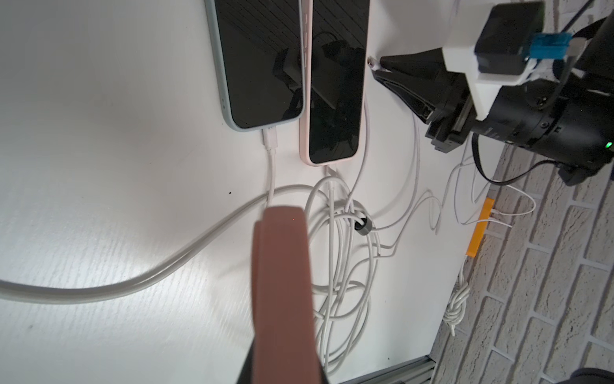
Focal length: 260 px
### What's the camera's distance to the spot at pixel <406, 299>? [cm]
51.7

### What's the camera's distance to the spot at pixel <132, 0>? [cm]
13.9

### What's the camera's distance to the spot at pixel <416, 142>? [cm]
40.3

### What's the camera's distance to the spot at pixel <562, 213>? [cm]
67.3

